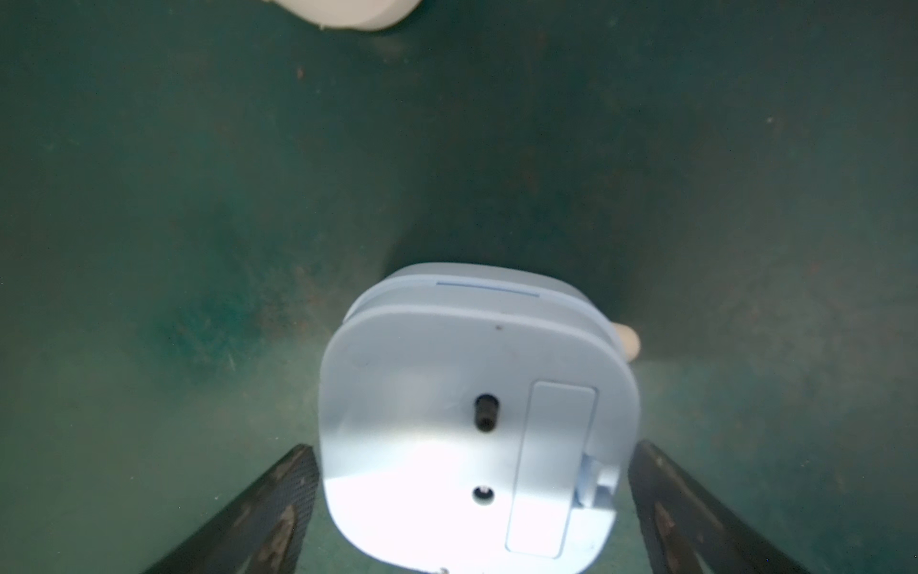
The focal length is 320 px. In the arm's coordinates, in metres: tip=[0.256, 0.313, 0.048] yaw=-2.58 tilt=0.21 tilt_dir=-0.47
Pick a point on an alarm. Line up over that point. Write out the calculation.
Alarm: pixel (447, 397)
Where the gripper would land: (467, 465)
Offset right in the picture ≈ -0.005 m
Offset up in the picture ≈ 0.022 m
Picture right, in the arm's axes = (cos(yaw), sin(yaw)) = (cos(-2.58), sin(-2.58)) = (-0.846, -0.533)
Picture up, in the arm's axes = (-sin(yaw), cos(yaw)) = (0.533, -0.846)
Move = offset right × picture right + offset up × picture up = -0.005 × (-0.846, -0.533) + 0.022 × (0.533, -0.846) = (0.016, -0.016) m
Goal = tip + move = (0.256, 0.313) + (0.016, -0.016) = (0.272, 0.297) m
Length of the move = √(0.016² + (-0.016)²) = 0.023 m
Lined up already (within 0.02 m)? 0.023 ≥ 0.02, so no
